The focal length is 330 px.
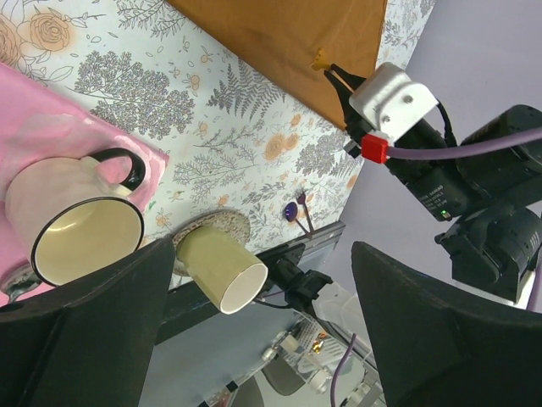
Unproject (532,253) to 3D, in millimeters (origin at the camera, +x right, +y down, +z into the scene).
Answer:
(246, 43, 301)

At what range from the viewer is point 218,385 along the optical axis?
92.1 cm

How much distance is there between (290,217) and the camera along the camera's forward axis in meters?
0.683

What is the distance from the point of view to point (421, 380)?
8.3 cm

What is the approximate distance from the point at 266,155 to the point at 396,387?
448 millimetres

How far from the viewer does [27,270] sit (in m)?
0.318

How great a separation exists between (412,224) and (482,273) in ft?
1.776

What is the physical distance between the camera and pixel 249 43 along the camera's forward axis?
1.254ft

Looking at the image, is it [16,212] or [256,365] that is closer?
[16,212]

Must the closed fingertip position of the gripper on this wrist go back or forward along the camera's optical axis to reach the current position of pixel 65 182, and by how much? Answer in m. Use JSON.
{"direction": "forward", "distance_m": 0.112}

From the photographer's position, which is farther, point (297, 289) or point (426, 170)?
point (297, 289)

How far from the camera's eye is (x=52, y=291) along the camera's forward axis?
0.286 ft

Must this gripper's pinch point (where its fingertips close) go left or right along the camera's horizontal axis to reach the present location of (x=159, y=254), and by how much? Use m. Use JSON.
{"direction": "left", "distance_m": 0.040}

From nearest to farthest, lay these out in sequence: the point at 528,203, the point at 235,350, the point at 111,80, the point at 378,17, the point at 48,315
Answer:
the point at 48,315 < the point at 528,203 < the point at 111,80 < the point at 378,17 < the point at 235,350

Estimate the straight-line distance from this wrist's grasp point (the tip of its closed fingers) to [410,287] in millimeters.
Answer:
72

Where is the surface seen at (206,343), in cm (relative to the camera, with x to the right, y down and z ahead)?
(-12.7, 29.9, 72.3)

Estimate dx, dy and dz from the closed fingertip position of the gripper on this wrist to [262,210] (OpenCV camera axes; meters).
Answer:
(-0.003, -0.011, 0.452)

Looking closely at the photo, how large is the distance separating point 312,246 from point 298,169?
1.011ft

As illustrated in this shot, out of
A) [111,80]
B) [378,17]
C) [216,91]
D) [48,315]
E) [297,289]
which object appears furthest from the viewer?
[297,289]

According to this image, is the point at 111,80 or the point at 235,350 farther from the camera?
the point at 235,350

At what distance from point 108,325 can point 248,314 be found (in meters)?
0.752

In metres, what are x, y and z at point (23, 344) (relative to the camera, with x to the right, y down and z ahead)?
(-0.042, 0.024, 0.058)

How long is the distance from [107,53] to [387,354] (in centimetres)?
30.9

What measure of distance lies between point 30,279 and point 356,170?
68.8cm

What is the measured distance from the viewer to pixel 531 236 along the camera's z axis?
0.994ft

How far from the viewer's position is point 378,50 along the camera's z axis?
593 mm

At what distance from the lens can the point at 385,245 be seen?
0.879 metres
